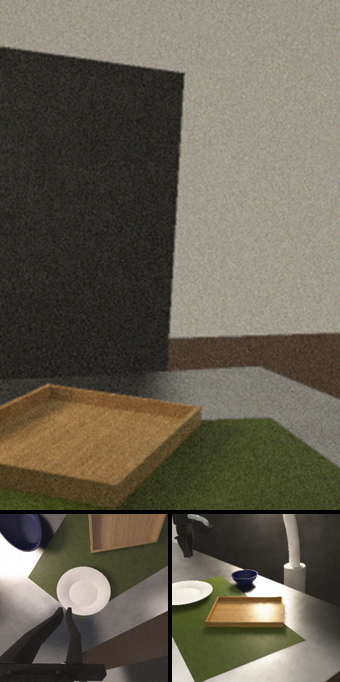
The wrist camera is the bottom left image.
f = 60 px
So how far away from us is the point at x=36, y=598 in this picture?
261 millimetres

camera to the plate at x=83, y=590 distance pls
231 millimetres

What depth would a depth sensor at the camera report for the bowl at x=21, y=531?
155 millimetres

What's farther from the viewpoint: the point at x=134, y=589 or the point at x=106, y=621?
the point at x=106, y=621

